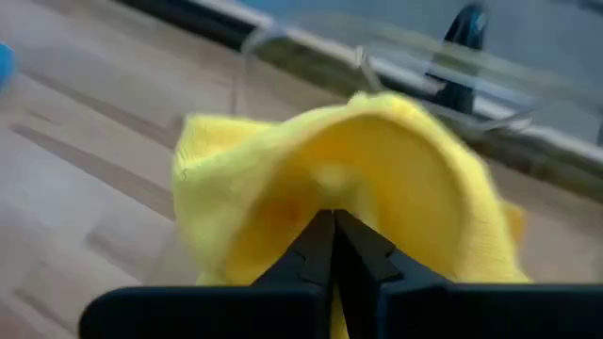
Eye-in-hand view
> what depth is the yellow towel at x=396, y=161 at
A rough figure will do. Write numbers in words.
one hundred nine millimetres
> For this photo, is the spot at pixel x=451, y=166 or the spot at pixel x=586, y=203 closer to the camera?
the spot at pixel x=451, y=166
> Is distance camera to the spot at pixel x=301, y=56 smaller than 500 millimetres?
yes
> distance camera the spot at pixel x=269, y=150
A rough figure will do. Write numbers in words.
one hundred three millimetres
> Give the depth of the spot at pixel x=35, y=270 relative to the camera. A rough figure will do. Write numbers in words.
two hundred nine millimetres
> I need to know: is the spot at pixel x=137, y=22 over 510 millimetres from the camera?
no
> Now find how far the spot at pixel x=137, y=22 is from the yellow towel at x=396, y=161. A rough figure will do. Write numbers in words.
two hundred seventy-five millimetres
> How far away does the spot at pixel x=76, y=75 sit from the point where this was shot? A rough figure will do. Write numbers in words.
two hundred fifty-five millimetres
